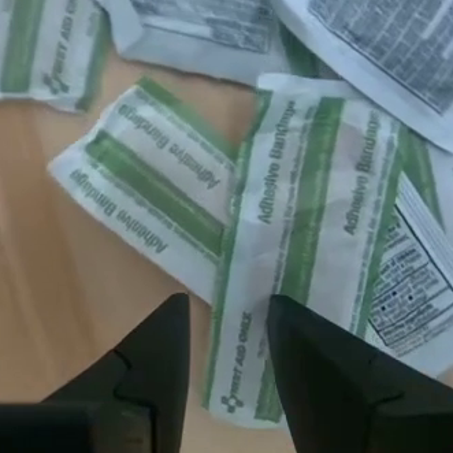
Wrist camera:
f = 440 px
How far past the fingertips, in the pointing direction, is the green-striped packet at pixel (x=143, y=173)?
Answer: 6 millimeters
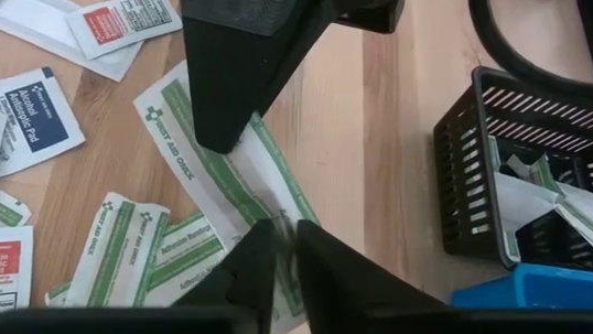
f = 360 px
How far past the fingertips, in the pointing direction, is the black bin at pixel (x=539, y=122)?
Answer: 135 millimeters
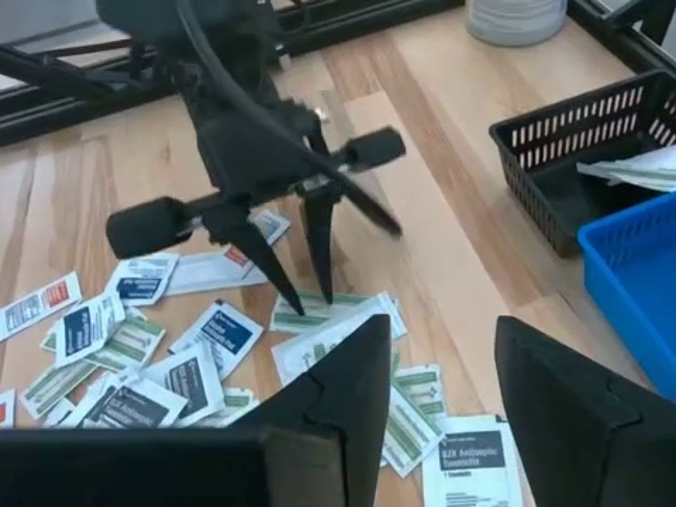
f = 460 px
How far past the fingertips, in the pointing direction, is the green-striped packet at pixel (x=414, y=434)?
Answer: 121 millimeters
